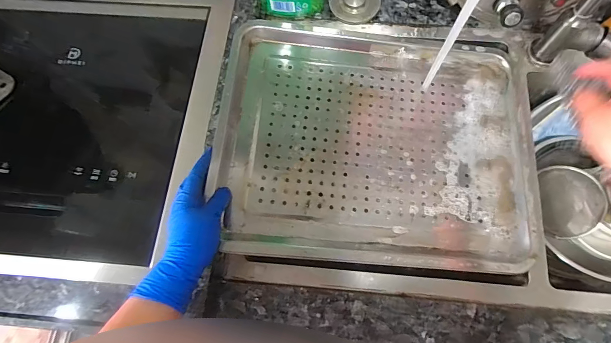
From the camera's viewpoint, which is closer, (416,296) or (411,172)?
(416,296)

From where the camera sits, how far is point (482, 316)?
1.350 ft

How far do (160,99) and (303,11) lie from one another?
73.5cm

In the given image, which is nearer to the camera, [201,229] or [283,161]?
[201,229]

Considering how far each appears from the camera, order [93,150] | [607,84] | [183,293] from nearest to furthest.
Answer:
[607,84]
[183,293]
[93,150]

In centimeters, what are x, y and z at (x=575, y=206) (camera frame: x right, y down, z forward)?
(44.1, 5.8, 51.7)

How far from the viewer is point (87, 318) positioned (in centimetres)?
45.7

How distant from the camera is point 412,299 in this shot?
42.3cm

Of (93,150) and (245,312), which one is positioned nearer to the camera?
(245,312)

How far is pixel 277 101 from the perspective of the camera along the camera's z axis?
489mm

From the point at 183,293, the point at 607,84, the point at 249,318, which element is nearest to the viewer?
the point at 607,84

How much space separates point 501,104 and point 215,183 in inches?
17.12

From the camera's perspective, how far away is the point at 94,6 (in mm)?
679

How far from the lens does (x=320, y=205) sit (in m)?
0.45

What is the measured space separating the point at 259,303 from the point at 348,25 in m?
0.45

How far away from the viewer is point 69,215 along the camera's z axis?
119.6cm

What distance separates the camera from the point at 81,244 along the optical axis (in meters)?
1.31

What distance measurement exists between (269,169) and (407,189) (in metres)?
0.19

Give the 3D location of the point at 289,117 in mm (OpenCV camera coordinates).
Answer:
(-22, -79, 484)

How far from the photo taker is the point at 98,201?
4.250 feet

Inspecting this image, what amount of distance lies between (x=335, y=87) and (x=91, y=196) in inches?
44.91

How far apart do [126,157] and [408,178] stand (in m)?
1.12

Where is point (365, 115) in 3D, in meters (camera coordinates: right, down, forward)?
(0.091, -0.084, 0.491)
